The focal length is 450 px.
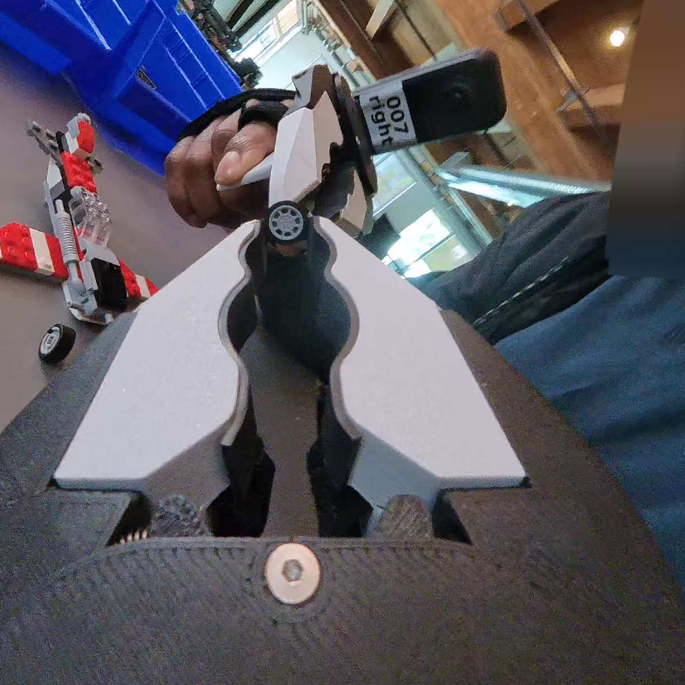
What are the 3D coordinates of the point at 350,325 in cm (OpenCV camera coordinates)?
(0.1, -0.4, 9.3)

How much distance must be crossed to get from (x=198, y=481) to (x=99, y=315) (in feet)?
0.524

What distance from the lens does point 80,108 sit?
0.328 metres

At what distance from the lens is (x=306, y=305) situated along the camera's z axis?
1.276ft

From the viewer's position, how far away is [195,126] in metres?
0.261

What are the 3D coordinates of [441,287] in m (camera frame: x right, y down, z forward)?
(0.099, -0.062, 0.476)

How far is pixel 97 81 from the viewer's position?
1.088ft

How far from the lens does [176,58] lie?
0.536 meters

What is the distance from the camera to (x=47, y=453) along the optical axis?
0.066 metres

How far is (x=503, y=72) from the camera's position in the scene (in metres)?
4.536

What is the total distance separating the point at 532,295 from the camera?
0.371 meters

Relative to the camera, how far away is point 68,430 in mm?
69

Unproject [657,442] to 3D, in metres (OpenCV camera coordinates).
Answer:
(0.163, 0.048, 0.271)
